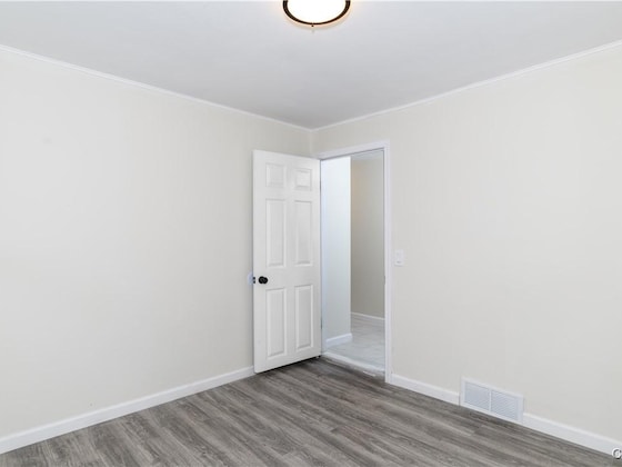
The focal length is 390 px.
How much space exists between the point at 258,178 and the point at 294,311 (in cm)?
138

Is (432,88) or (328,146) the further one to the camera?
(328,146)

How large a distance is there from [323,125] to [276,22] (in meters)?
2.03

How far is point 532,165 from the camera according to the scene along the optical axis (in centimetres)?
272

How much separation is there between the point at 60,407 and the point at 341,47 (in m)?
2.97

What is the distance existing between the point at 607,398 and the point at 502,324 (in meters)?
0.70

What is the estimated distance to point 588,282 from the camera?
2.49 m

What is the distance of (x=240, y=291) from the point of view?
3603 millimetres

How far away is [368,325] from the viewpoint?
18.6 ft

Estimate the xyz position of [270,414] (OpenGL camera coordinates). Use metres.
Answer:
(-0.31, -1.35, -2.90)

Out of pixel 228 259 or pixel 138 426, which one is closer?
pixel 138 426

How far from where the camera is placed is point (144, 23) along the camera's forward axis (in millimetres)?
2088

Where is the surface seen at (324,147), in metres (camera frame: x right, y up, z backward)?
(0.15, 0.92, -4.15)

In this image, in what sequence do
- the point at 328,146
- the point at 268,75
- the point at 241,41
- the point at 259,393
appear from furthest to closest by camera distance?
the point at 328,146
the point at 259,393
the point at 268,75
the point at 241,41

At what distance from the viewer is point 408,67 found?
2.67 m

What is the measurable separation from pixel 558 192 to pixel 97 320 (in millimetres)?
3285

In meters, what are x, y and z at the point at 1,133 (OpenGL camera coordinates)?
(-1.91, 0.61, -2.34)

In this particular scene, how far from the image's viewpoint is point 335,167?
183 inches

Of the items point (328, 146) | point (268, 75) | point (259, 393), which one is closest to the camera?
point (268, 75)

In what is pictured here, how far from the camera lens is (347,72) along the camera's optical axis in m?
2.75

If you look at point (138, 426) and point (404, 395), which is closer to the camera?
point (138, 426)

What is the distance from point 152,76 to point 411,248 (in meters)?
2.47

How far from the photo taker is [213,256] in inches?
134
